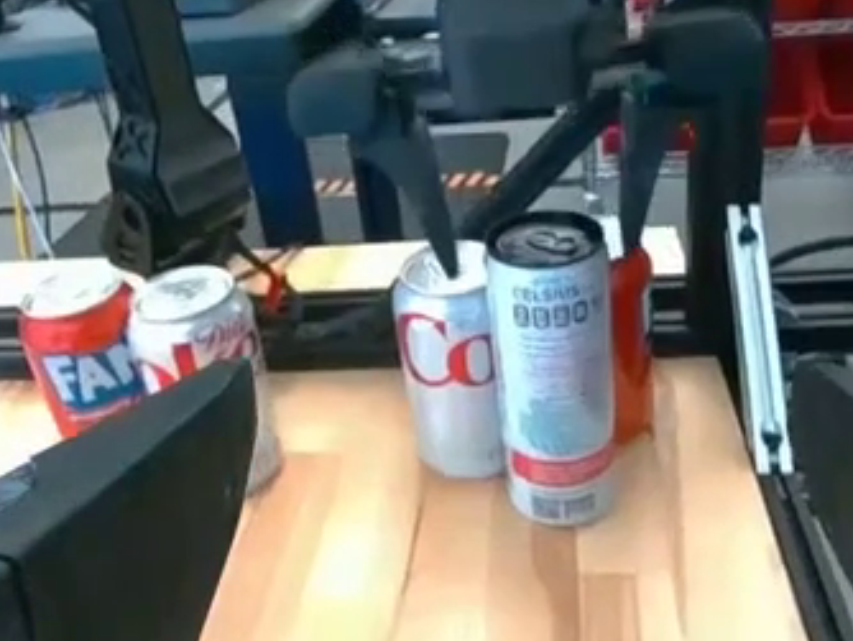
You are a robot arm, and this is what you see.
Which sideways error, left or right from the camera's view, does the gripper have when the red can at (77, 305) is the reference? Answer: right
With respect to the pale can at (192, 328), does a leftward slide of the gripper in the camera image move it away from it or toward it? Answer: toward it
